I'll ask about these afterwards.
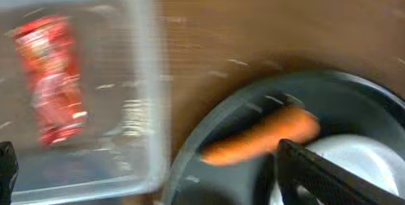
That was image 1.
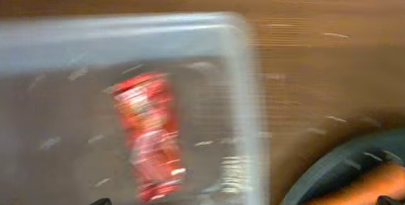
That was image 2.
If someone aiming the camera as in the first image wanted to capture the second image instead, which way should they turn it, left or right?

Left

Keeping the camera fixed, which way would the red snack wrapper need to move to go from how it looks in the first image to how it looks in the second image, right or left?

Right

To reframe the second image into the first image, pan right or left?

Right

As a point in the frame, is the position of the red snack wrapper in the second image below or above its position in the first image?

Below

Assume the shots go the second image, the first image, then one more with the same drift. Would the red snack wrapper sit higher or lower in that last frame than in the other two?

Higher

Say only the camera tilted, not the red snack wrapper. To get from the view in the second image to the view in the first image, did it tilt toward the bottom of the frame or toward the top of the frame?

Toward the bottom of the frame

